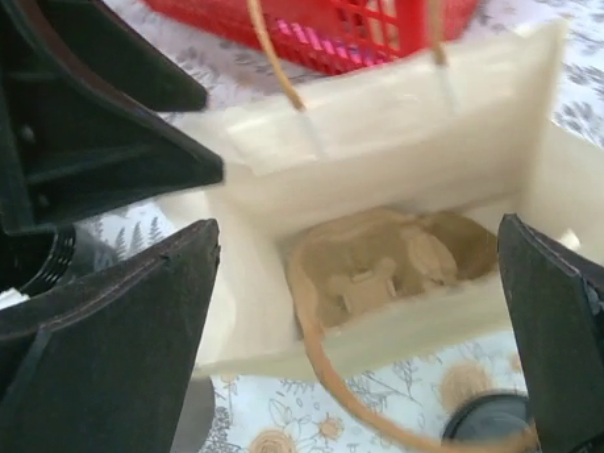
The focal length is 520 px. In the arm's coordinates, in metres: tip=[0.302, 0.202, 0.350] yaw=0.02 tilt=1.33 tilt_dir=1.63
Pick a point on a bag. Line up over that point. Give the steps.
Bag: at (421, 136)
Where the gripper would land: (425, 356)
Offset right in the picture ≈ 0.015 m
Offset up in the picture ≈ 0.101 m
Picture right, in the arm's axes = (cos(yaw), sin(yaw)) = (cos(0.02), sin(0.02)) = (1.000, 0.020)
Picture up, in the arm's axes = (-sin(yaw), cos(yaw)) = (-0.020, 1.000)
Move = offset right * picture right + offset up * picture up = 0.015 * (1.000, 0.020) + 0.101 * (-0.020, 1.000) = (0.013, 0.101) m
Goal = tip + move = (0.302, 0.202) + (0.013, 0.101) = (0.315, 0.303) m
Length of the move = sqrt(0.013^2 + 0.101^2) = 0.102 m
Lined up before moving (within 0.02 m)? 0.102 >= 0.02, so no
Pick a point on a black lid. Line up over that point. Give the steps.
Black lid: at (498, 415)
Where the gripper would land: (425, 356)
Offset right in the picture ≈ 0.050 m
Offset up in the picture ≈ -0.047 m
Picture right, in the arm's axes = (cos(yaw), sin(yaw)) = (cos(0.02), sin(0.02)) = (1.000, 0.020)
Picture up, in the arm's axes = (-sin(yaw), cos(yaw)) = (-0.020, 1.000)
Move = offset right * picture right + offset up * picture up = 0.050 * (1.000, 0.020) + (-0.047) * (-0.020, 1.000) = (0.051, -0.046) m
Goal = tip + move = (0.302, 0.202) + (0.051, -0.046) = (0.353, 0.156) m
Length of the move = sqrt(0.051^2 + (-0.046)^2) = 0.069 m
Lined up before moving (within 0.02 m)? 0.069 >= 0.02, so no
